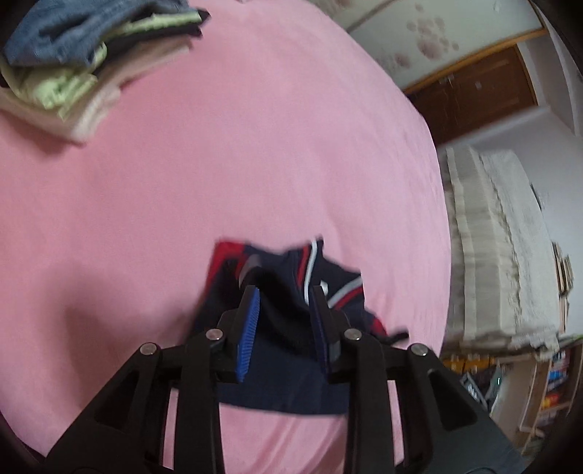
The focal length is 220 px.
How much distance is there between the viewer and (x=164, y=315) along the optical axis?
0.611 feet

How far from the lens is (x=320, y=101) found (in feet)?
1.425

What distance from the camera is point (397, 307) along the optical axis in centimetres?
42.7

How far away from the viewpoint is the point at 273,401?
8.40 inches

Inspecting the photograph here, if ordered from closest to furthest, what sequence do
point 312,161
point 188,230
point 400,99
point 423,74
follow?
1. point 188,230
2. point 312,161
3. point 400,99
4. point 423,74

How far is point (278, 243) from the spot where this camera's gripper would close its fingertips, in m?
0.157

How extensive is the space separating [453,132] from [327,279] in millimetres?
2809

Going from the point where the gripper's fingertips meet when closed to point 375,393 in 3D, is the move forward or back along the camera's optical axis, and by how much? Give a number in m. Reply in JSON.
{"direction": "back", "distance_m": 0.081}

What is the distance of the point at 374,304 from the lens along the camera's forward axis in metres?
0.383

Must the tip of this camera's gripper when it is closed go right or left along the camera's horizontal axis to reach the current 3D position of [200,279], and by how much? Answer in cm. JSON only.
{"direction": "left", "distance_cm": 8.7}

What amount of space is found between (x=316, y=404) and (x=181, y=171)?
1.142ft

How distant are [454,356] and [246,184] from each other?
166.3cm

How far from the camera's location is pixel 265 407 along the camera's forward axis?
20.8cm

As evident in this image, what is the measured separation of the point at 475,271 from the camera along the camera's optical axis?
1.108 meters

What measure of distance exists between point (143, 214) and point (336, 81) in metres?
0.603

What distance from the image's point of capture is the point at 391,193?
518mm

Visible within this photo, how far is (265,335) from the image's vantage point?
0.744 feet

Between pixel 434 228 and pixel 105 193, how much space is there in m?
0.882

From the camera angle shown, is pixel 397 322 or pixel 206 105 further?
pixel 397 322

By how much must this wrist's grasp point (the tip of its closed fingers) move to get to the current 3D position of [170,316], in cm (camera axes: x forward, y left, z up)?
(5.9, 11.3, -4.8)

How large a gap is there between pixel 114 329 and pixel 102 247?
79 millimetres

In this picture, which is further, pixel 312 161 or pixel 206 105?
pixel 312 161

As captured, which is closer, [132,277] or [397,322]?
[132,277]

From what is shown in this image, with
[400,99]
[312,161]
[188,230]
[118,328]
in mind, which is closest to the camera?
[118,328]

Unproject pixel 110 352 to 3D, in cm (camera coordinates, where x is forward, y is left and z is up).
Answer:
(14.1, 16.5, -11.5)

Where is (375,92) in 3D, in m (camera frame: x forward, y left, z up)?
(0.701, -0.358, 0.547)

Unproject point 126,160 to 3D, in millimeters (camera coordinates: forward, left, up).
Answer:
(188, 171, 77)
